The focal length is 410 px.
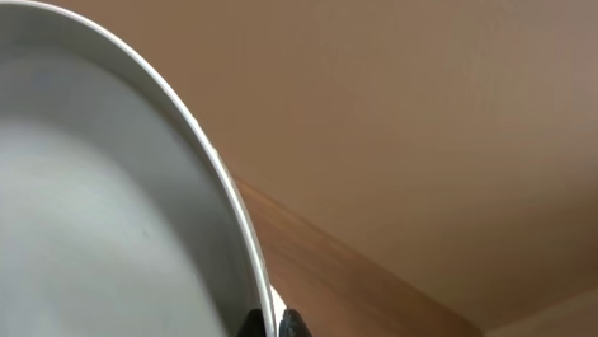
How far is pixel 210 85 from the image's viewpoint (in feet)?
1.69

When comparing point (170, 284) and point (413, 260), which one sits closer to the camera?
point (170, 284)

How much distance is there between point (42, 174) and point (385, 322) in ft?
2.01

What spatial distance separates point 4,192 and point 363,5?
0.41 m

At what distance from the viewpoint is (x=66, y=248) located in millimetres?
130

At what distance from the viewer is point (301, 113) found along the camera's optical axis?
54.8 cm

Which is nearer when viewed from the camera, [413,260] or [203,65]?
[203,65]

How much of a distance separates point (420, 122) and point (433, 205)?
162mm

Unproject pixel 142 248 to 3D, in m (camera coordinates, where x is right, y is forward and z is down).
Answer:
(-0.049, 0.125, 0.025)

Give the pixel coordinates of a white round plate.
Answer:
(37, 229)

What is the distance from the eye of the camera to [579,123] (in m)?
0.58

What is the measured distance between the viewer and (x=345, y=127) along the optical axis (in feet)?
1.86

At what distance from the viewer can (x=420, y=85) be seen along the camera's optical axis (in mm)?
530

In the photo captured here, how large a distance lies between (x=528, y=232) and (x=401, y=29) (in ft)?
1.44

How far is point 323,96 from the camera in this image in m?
0.53

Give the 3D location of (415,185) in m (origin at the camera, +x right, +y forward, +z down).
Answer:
(0.176, 0.635, 0.025)

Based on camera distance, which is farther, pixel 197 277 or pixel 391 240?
pixel 391 240

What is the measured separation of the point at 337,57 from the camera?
50.1 centimetres
